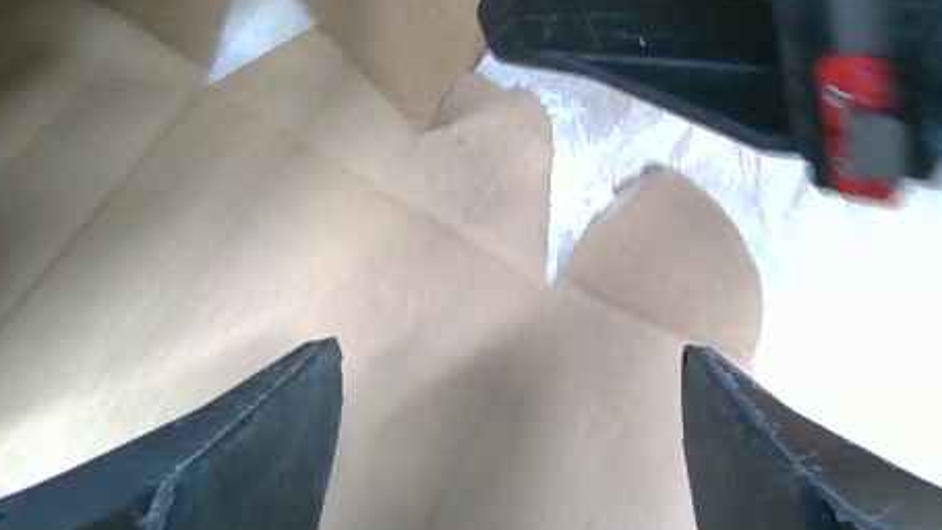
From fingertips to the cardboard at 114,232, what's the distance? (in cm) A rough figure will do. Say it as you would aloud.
ten centimetres
